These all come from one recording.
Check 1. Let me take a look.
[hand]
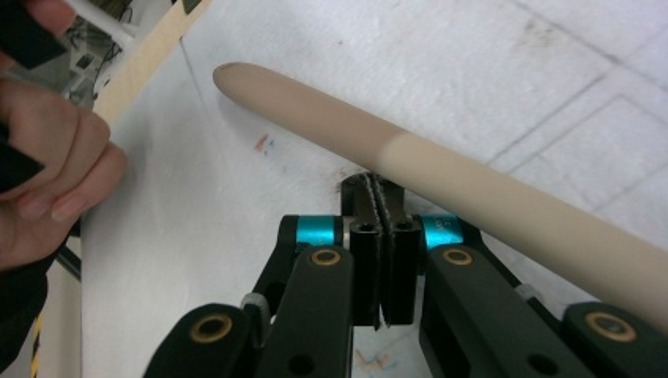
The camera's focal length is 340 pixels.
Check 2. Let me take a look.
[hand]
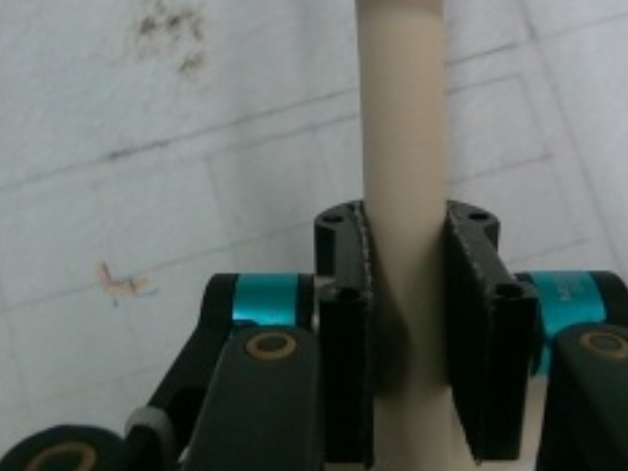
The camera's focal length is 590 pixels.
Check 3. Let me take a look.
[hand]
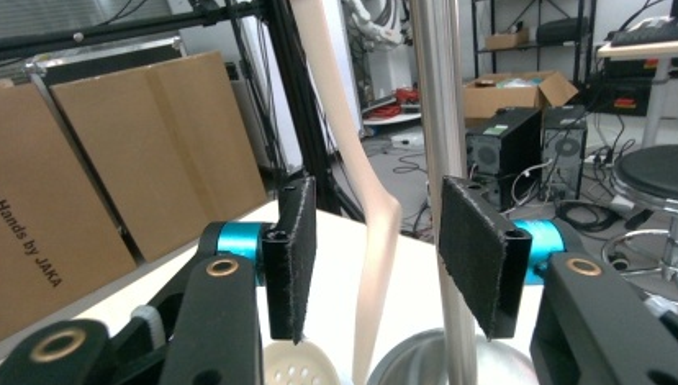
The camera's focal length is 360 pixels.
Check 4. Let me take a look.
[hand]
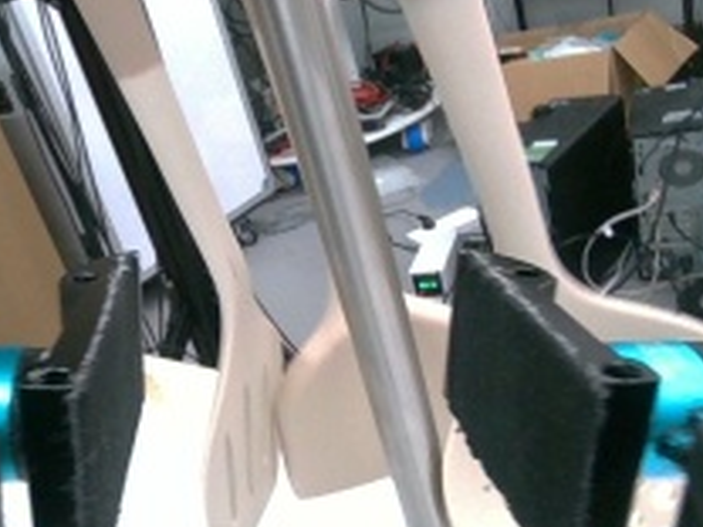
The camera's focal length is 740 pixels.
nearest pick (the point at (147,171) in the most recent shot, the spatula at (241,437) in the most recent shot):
spatula at (241,437) in the most recent shot
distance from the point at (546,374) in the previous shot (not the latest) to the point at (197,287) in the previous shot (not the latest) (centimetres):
7
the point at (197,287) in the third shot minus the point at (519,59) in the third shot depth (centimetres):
-257
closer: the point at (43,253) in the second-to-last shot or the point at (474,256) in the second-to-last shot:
point at (474,256) in the second-to-last shot
